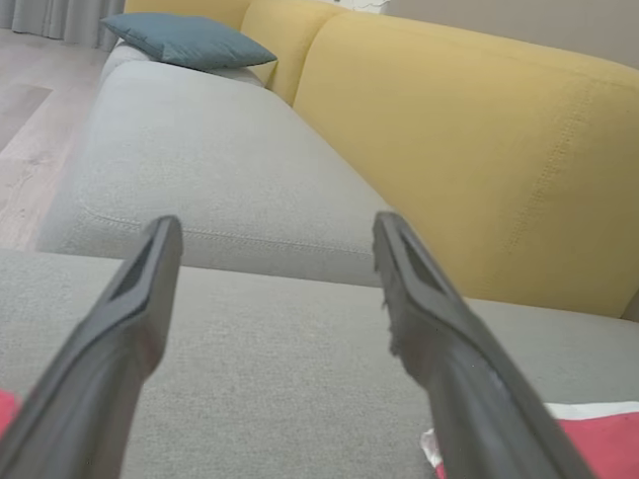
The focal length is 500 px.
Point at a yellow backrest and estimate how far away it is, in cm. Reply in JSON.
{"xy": [523, 143], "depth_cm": 69.4}
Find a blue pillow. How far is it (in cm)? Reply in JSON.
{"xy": [189, 42], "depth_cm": 165.3}
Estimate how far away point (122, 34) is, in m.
1.760
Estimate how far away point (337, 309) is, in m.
0.464
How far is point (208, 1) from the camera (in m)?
2.733
